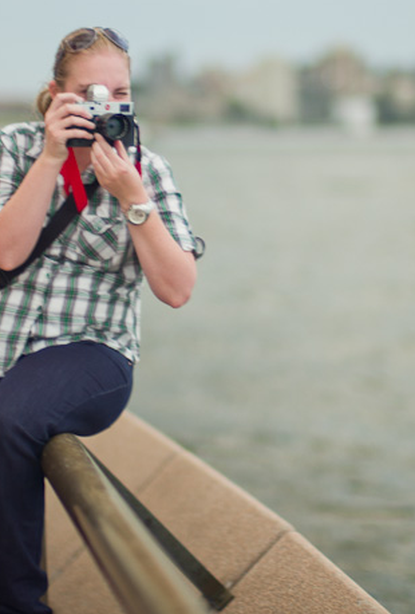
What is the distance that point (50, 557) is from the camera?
4.08 m

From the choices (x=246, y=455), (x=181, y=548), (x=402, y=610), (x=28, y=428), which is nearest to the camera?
(x=28, y=428)

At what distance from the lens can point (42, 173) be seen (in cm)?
222

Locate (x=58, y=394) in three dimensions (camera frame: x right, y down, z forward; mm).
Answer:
(-275, 161, 2205)

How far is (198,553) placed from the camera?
3.51 meters

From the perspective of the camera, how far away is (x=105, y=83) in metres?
2.33

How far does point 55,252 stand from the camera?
2.35 meters

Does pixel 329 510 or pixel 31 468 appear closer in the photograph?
pixel 31 468

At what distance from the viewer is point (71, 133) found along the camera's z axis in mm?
2189

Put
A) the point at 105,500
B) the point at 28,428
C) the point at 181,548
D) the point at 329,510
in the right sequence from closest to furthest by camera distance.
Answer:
the point at 105,500, the point at 28,428, the point at 181,548, the point at 329,510

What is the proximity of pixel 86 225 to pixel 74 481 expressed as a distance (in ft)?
2.08

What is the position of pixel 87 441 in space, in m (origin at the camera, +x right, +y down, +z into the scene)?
(-0.45, 0.50, 4.46)

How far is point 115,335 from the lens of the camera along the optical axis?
241 centimetres

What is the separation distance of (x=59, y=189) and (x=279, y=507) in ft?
39.3

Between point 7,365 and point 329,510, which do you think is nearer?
point 7,365

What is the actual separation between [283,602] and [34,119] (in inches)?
55.5

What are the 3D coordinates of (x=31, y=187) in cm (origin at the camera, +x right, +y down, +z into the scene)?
(-33, -23, 223)

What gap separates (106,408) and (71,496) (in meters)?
0.50

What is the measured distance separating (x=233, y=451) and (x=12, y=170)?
15.3 metres

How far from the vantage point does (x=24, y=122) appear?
2487 millimetres

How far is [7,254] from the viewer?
2.26 meters

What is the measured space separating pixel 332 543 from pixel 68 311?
1066cm

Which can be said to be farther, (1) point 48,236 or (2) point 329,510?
(2) point 329,510
